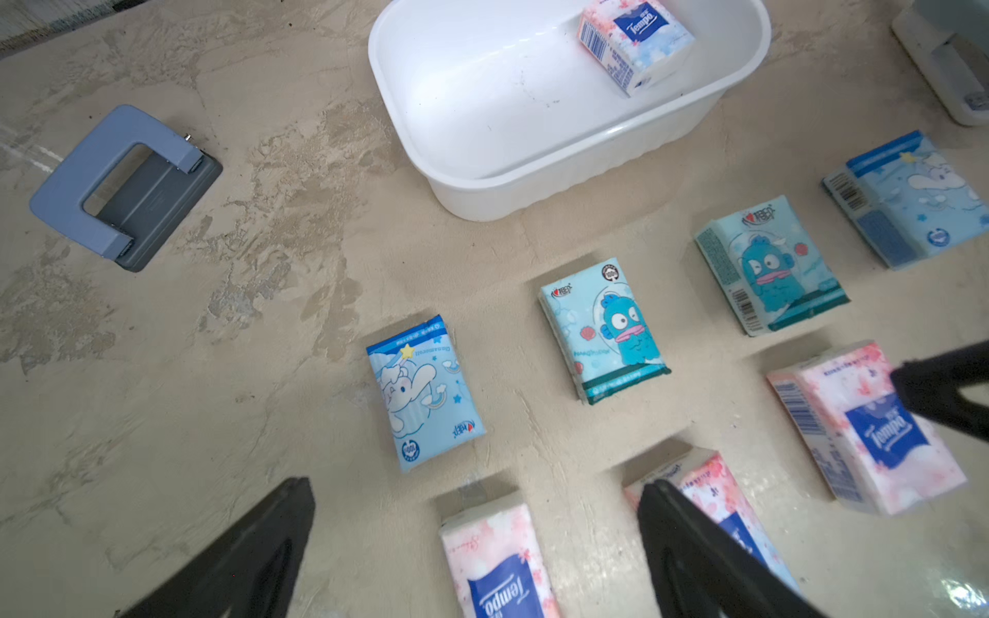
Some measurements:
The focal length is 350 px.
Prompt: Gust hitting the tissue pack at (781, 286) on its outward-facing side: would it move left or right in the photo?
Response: left

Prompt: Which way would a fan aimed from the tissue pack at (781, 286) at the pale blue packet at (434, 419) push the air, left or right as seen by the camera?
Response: left

